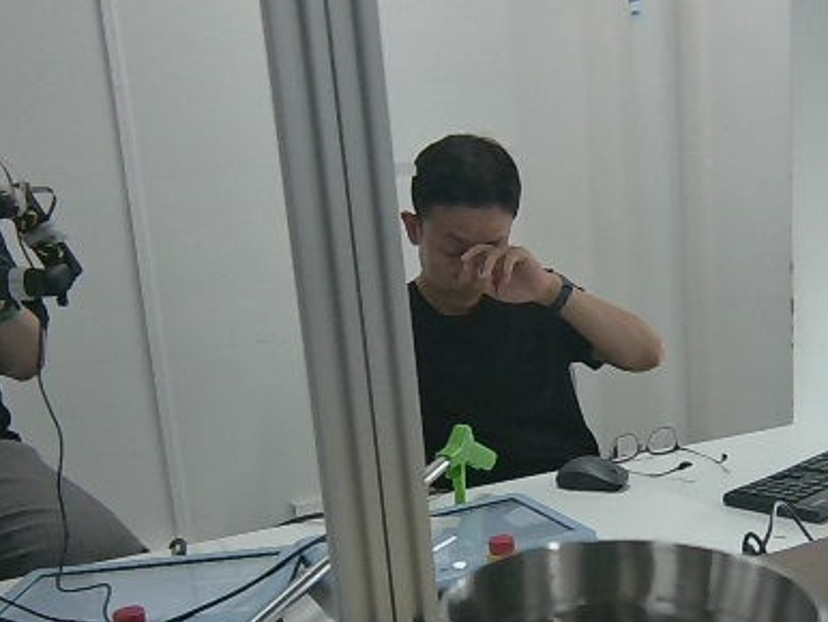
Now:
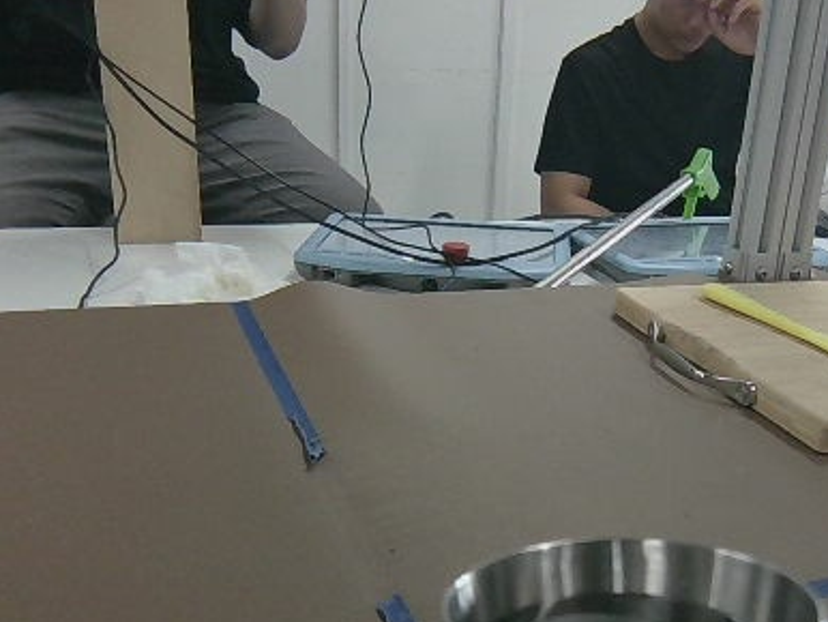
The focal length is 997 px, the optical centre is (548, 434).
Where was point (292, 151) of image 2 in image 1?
[25, 487]
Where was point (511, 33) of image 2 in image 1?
hidden
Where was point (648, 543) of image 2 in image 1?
out of view
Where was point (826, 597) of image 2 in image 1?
out of view
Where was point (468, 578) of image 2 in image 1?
out of view
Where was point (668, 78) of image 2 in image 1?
[454, 336]
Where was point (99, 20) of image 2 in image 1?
out of view
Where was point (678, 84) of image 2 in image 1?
[466, 341]
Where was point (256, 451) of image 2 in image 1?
out of view
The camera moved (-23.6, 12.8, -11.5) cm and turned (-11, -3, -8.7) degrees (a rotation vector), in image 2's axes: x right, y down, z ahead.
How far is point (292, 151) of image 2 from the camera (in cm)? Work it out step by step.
In image 1: (25, 487)
Lens distortion: small
Corrected for the turn = (25, 487) rotated by (11, 3, 8.7) degrees = (95, 221)
Shift in x = 95 − 292 = -197 px
Pixels from centre = 95 − 548 = -453 px
Depth = (focal length × move right − pixels from centre × move ahead) / shift = (997 × (-23.6) − (-453) × (-11.5)) / (-197) = (-23529.2 − 5209.5) / (-197) = -28738.7 / (-197) = 145.9 cm
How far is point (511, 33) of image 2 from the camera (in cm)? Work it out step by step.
In image 1: hidden, so can't triangulate
Depth ≈ 255.7 cm
